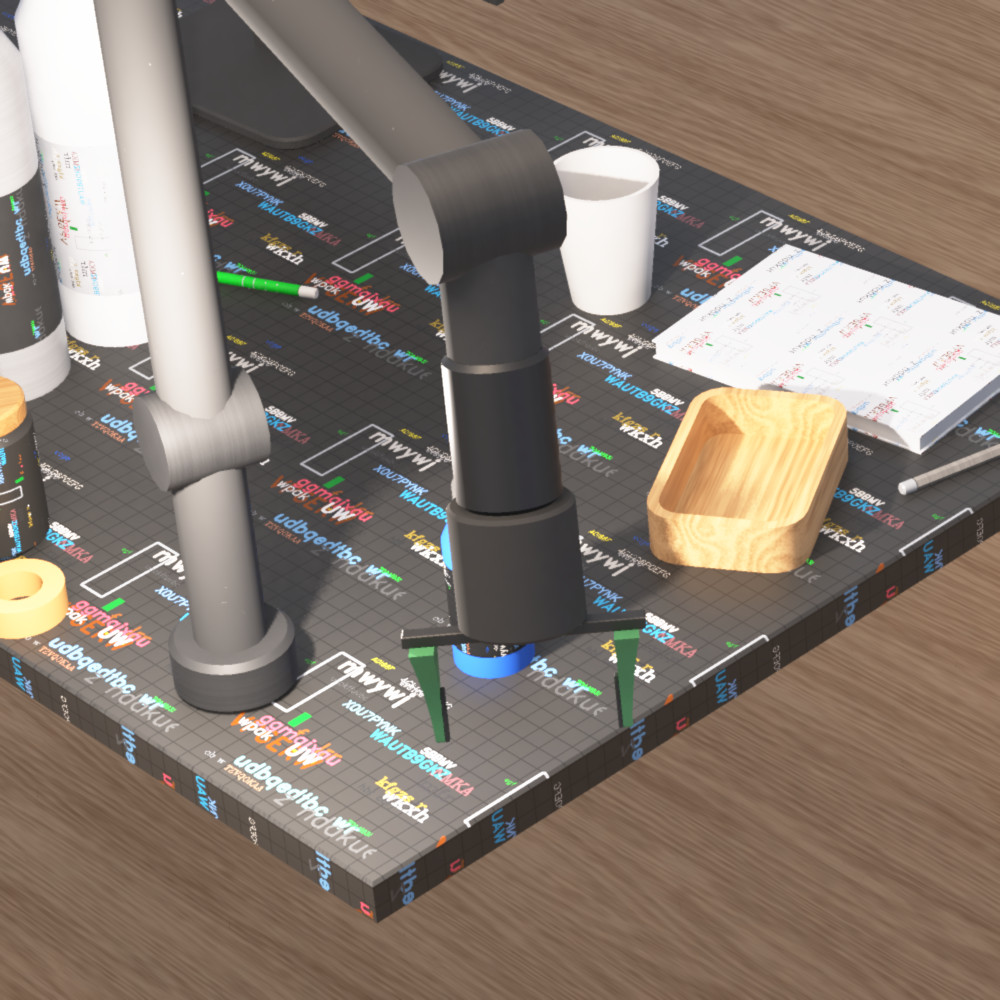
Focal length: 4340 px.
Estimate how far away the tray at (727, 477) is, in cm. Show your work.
Physical span ≈ 11.2 cm
Opposite edges: (659, 471), (836, 488)
Span in pixels = sqrt((836 - 659)^2 + (488 - 471)^2) = 178 px
Depth = focal length * physical span / span in pixels = 4340 * 11.2 / 178 = 273.1 cm
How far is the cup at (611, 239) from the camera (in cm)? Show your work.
Physical span ≈ 11.4 cm
Opposite edges: (605, 146), (616, 313)
Span in pixels = sqrt((616 - 605)^2 + (313 - 146)^2) = 167 px
Depth = focal length * physical span / span in pixels = 4340 * 11.4 / 167 = 296.3 cm
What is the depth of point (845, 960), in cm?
367.6
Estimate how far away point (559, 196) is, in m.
1.990
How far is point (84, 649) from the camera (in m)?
2.648
